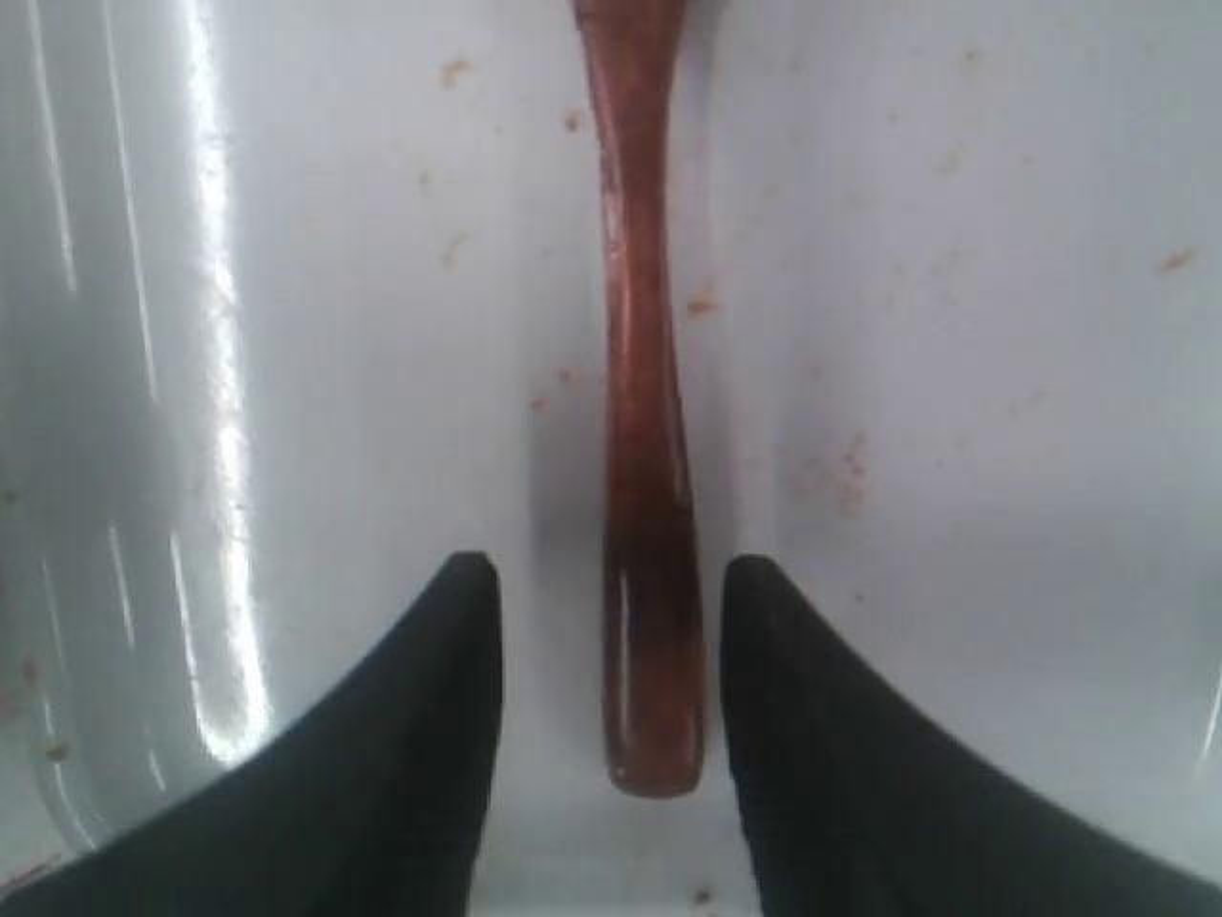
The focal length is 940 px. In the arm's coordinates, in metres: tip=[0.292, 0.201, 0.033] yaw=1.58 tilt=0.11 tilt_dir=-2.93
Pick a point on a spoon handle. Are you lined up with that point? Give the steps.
Spoon handle: at (638, 682)
Where the gripper would land: (605, 588)
Error right in the picture: about 0.005 m
Error up in the picture: about -0.007 m
Picture right, in the arm's axes = (cos(yaw), sin(yaw)) = (cos(1.58), sin(1.58)) = (-0.009, 1.000)
Picture up, in the arm's axes = (-sin(yaw), cos(yaw)) = (-1.000, -0.009)
Move = error right * picture right + error up * picture up = 0.005 * (-0.009, 1.000) + (-0.007) * (-1.000, -0.009) = (0.007, 0.005) m
New position = tip + move = (0.292, 0.201) + (0.007, 0.005) = (0.299, 0.206) m
Distance to move = sqrt(0.007^2 + 0.005^2) = 0.009 m
Lined up (within 0.02 m)? 0.009 < 0.02, so yes
